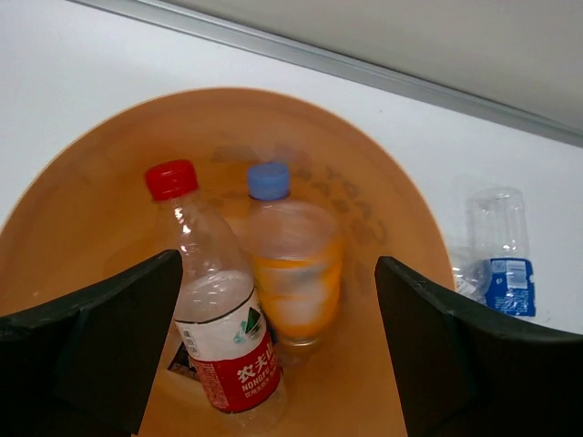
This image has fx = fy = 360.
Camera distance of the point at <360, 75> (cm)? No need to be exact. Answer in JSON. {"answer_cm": 53}
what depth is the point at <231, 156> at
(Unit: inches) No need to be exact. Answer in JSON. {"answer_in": 10}
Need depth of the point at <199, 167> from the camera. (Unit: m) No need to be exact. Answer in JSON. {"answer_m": 0.27}
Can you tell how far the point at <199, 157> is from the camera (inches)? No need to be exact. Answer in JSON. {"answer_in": 10}
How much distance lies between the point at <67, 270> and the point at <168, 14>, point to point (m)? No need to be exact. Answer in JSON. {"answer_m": 0.41}
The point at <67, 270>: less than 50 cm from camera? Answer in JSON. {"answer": true}
